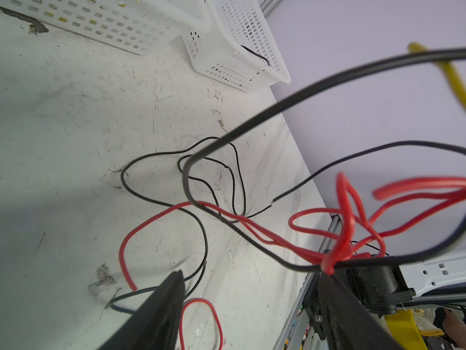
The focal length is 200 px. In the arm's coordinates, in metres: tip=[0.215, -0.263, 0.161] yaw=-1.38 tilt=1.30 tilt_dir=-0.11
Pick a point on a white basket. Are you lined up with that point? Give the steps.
White basket: at (219, 57)
Spot straight below the gripper: (127, 316)
Gap right in the image ≈ -0.010 m (measured parallel to the ground, though from here the point appears right of the landing spot)
Gap up in the image ≈ 0.334 m
Image right, in the arm's axes = (cos(yaw), sin(yaw)) = (cos(-1.38), sin(-1.38)) = (0.190, -0.982)
Image up, in the arm's axes = (-sin(yaw), cos(yaw)) = (0.982, 0.190)
Move = gap right * image right + gap up * image up = -0.010 * (0.190, -0.982) + 0.334 * (0.982, 0.190) = (0.326, 0.073) m
Goal = tip + move = (0.215, -0.263) + (0.326, 0.073) = (0.541, -0.190) m
Distance to move = sqrt(0.326^2 + 0.073^2) = 0.334 m
Lined up (within 0.02 m)? 0.334 >= 0.02, so no
